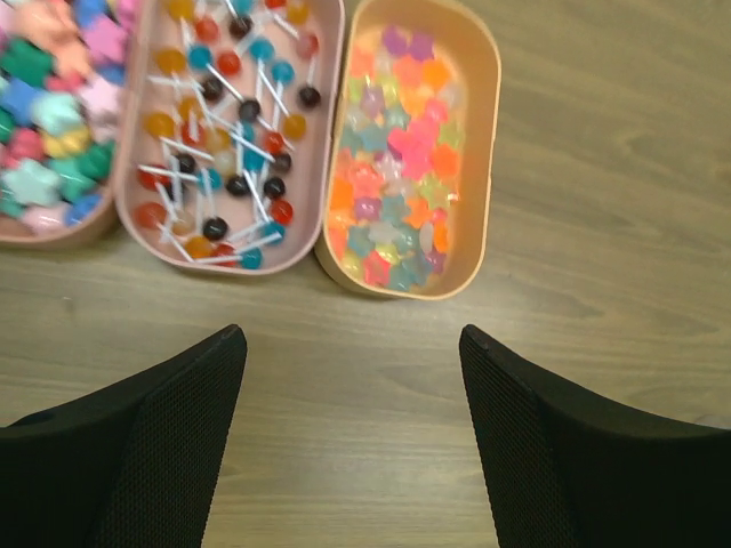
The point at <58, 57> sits 23cm from the camera.
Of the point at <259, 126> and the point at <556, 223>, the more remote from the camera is the point at <556, 223>.
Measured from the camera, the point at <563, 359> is 34cm away.
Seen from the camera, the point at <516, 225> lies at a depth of 34cm.
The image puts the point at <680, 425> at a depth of 7cm.
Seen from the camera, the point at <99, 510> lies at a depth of 7cm.
